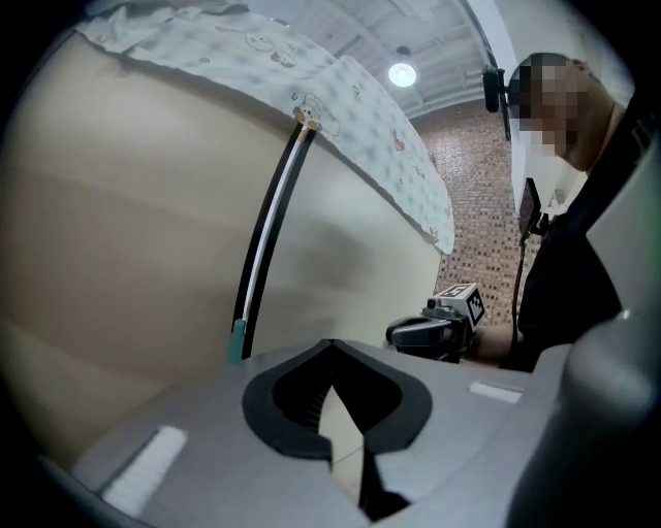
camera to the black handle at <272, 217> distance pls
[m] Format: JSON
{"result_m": 0.240}

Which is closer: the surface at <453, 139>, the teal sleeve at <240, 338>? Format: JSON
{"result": "teal sleeve at <240, 338>"}

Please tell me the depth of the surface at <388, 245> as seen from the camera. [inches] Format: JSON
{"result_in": 17.0}

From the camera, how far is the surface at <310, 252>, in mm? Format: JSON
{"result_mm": 284}

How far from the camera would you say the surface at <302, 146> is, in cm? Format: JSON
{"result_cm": 24.3}

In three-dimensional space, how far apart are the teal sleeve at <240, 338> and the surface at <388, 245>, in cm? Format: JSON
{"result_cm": 41.8}

